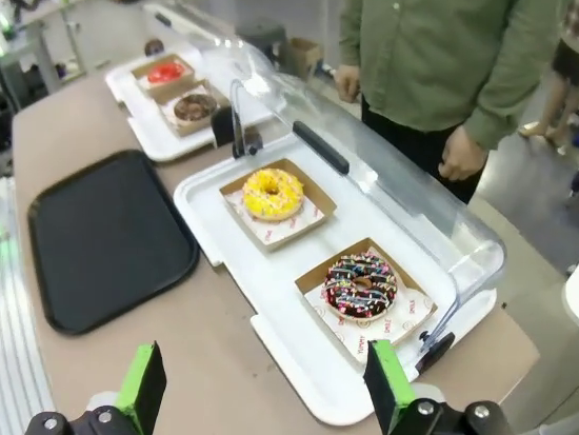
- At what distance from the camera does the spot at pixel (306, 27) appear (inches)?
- approx. 114.8 inches
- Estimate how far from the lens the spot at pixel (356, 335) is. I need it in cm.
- approx. 46.1 centimeters
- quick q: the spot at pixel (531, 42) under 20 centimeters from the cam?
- no
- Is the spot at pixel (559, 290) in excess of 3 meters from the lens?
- no
